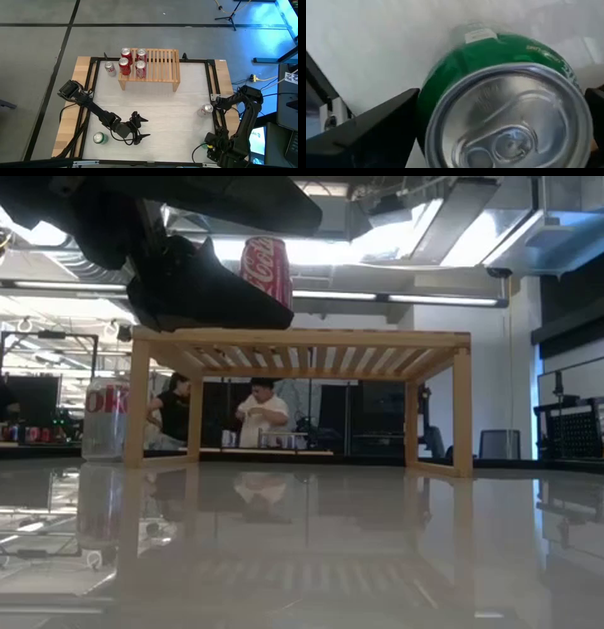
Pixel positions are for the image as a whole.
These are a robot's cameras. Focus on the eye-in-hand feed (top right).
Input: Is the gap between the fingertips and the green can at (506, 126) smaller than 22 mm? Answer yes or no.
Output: no
